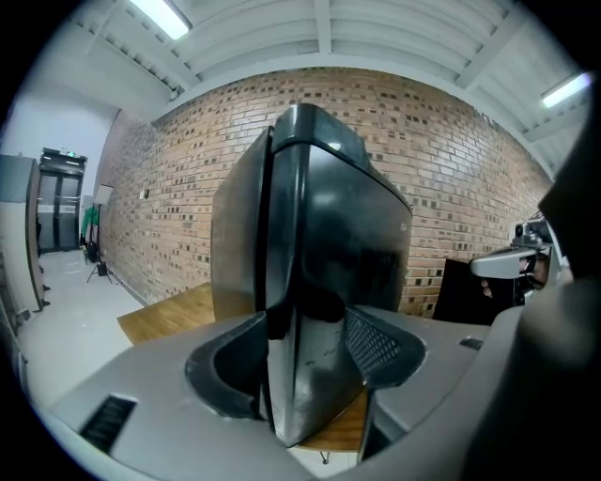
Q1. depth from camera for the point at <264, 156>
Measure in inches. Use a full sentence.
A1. Seen from the camera, the point at <264, 156> lies at a depth of 4.0 inches.

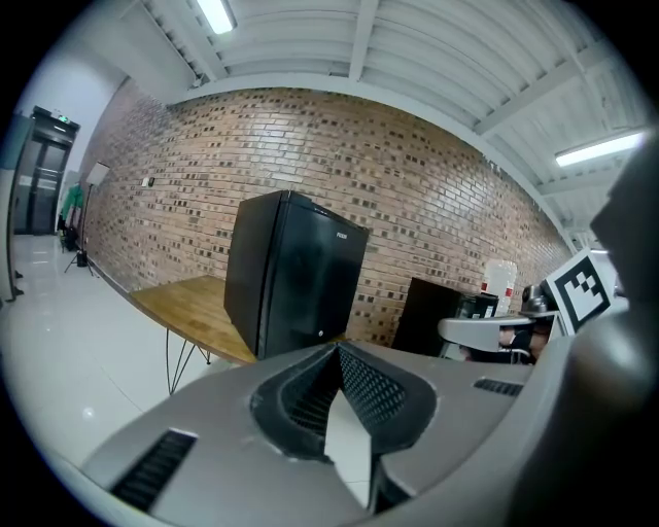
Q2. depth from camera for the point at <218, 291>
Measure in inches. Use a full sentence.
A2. Seen from the camera, the point at <218, 291> lies at a depth of 30.6 inches.

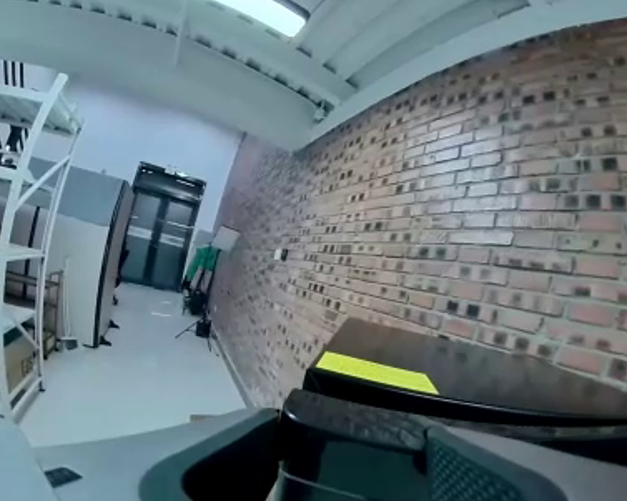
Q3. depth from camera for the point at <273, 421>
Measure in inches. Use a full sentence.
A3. Seen from the camera, the point at <273, 421> lies at a depth of 3.6 inches.

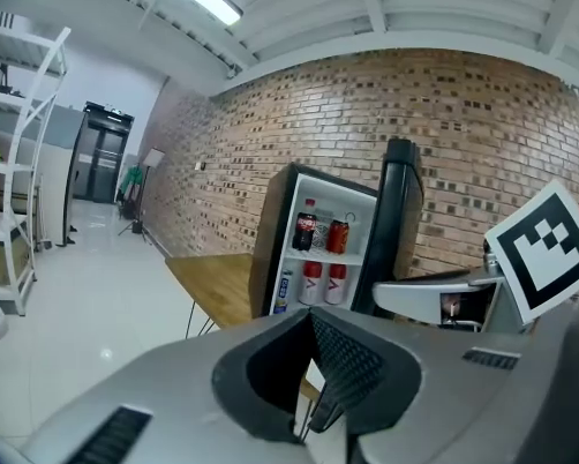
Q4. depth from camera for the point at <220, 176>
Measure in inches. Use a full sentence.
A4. Seen from the camera, the point at <220, 176> lies at a depth of 66.6 inches.

